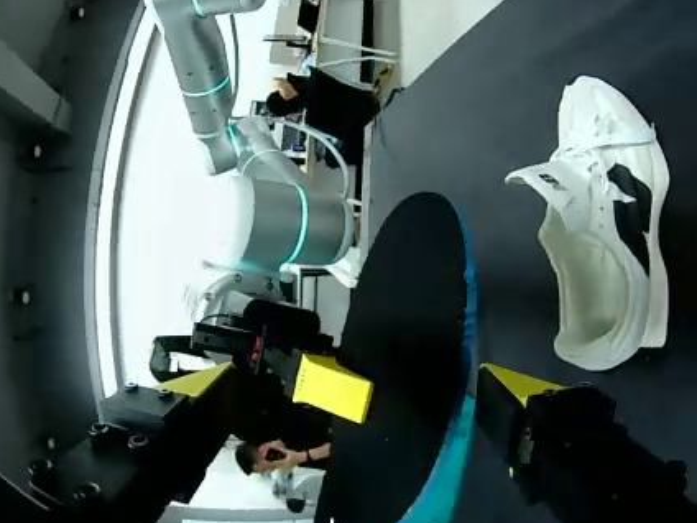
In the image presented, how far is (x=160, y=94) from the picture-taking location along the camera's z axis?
9.422 ft

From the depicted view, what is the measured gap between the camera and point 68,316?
2.428 meters

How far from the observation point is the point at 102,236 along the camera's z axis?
8.215ft

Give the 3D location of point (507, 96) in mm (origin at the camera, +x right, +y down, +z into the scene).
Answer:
(241, -248, 445)

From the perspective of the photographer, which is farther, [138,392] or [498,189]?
[498,189]

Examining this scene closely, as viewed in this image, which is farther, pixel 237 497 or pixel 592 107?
pixel 237 497

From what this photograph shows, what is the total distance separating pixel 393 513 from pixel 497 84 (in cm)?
56.5

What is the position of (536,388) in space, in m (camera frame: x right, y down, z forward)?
(0.053, 0.037, 0.084)

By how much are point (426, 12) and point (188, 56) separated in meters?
2.491

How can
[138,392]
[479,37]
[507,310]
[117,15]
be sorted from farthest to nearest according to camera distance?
[117,15]
[479,37]
[507,310]
[138,392]

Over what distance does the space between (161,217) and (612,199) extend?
11.228 ft

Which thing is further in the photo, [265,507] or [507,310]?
[265,507]

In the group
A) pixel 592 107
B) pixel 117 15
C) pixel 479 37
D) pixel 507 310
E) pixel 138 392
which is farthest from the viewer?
pixel 117 15

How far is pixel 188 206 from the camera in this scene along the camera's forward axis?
9.943 feet

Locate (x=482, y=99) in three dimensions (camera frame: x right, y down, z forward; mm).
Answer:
(225, -270, 508)

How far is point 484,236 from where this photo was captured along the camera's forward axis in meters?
0.519

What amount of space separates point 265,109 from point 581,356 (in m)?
3.351

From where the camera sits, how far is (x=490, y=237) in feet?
1.652

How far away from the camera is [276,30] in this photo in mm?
2990

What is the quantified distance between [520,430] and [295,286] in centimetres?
284.0

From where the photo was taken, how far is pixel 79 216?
2.423 m

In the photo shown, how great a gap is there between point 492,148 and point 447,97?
0.633 feet

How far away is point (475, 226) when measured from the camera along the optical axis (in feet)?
1.772
